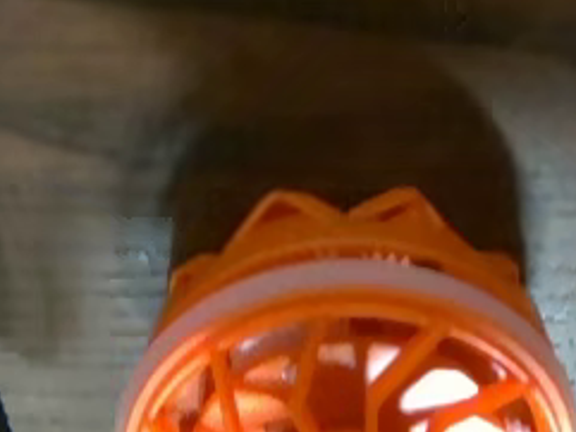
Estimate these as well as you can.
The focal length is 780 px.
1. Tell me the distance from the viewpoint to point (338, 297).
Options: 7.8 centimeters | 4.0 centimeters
7.8 centimeters
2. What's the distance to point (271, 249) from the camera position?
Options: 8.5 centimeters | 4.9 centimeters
8.5 centimeters
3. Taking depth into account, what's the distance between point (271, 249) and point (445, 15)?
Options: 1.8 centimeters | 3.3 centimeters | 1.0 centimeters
3.3 centimeters
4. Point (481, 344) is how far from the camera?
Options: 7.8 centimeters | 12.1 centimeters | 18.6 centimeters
7.8 centimeters
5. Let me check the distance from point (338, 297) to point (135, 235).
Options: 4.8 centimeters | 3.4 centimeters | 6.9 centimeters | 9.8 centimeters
3.4 centimeters
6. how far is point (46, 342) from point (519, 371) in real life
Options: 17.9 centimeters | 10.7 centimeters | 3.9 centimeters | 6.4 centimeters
6.4 centimeters
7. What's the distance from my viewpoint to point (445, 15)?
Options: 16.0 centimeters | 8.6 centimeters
8.6 centimeters
